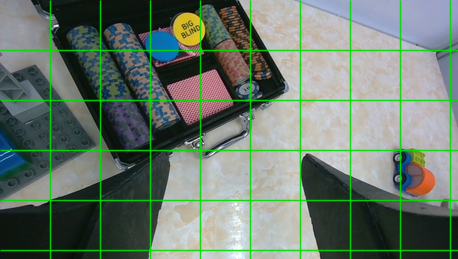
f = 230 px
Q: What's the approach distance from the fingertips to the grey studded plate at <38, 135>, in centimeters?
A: 9.0 cm
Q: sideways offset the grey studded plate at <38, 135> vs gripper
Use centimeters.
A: left by 23.1 cm
